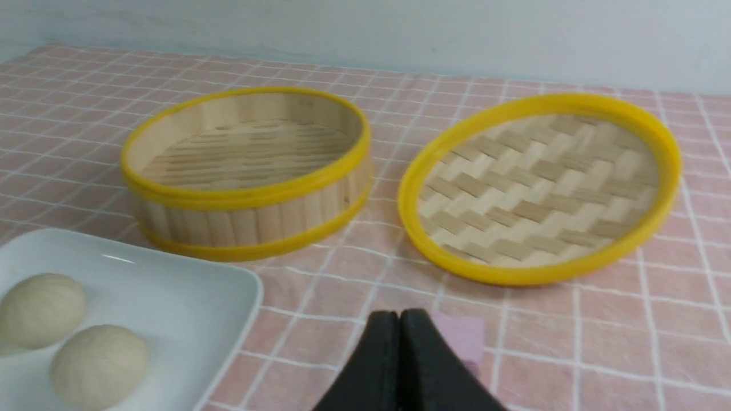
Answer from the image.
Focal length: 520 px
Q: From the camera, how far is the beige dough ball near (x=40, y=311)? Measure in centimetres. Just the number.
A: 33.6
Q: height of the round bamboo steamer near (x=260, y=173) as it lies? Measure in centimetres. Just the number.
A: 6.4
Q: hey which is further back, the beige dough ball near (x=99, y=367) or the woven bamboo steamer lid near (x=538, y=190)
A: woven bamboo steamer lid
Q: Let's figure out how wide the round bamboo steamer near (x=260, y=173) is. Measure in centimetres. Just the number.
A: 20.3
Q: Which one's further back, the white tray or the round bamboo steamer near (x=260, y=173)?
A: round bamboo steamer
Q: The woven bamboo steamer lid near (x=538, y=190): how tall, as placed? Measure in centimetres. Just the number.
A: 7.9
